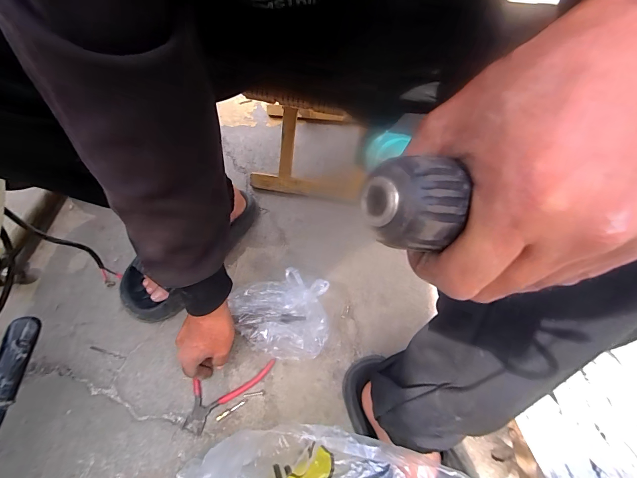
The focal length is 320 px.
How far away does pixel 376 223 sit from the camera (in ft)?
0.40

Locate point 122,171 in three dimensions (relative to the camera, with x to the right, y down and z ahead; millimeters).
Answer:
(-152, -53, 250)

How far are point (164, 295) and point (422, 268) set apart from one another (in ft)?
1.61

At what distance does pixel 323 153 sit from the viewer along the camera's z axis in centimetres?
68.6

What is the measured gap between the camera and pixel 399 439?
369 millimetres

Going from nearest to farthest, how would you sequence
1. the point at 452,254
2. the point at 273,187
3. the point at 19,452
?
1. the point at 452,254
2. the point at 19,452
3. the point at 273,187

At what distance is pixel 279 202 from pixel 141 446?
459mm

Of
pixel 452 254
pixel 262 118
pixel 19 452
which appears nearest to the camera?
pixel 452 254

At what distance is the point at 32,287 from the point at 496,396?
2.344ft

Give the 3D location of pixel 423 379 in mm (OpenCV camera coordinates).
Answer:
(120, 159, 366)

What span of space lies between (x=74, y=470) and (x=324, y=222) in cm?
53.5

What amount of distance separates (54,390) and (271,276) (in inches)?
14.40

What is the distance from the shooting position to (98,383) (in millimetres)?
492

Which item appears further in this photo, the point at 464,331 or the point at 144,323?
the point at 144,323

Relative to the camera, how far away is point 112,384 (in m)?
0.49

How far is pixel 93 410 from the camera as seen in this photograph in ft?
1.56

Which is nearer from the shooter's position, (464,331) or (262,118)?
(464,331)

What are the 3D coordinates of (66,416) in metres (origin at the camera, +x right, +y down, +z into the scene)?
(-0.366, 0.258, 0.468)

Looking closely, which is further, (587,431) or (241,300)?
(241,300)

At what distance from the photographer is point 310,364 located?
20.28 inches

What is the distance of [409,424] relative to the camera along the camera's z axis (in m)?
0.33

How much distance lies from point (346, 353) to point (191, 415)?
0.25 meters

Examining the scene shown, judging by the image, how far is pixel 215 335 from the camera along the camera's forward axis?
0.42 metres
